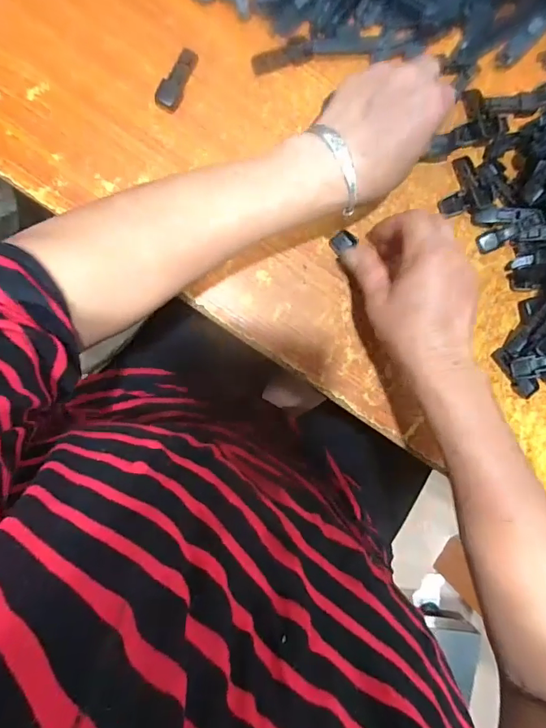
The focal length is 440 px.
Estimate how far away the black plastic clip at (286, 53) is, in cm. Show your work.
Opposite edges: (251, 65), (312, 45)
Actual size ≈ 5.4 cm
Size in the image = √((312 − 251)² + (65 − 45)²) = 64 px
Distance = focal length × actual size ÷ size in the image = 440 × 5.4 ÷ 64 = 37.1 cm
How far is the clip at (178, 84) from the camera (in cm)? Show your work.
Opposite edges: (191, 50), (162, 109)
Actual size ≈ 5.4 cm
Size in the image = √((191 − 162)² + (109 − 50)²) = 66 px
Distance = focal length × actual size ÷ size in the image = 440 × 5.4 ÷ 66 = 36.0 cm
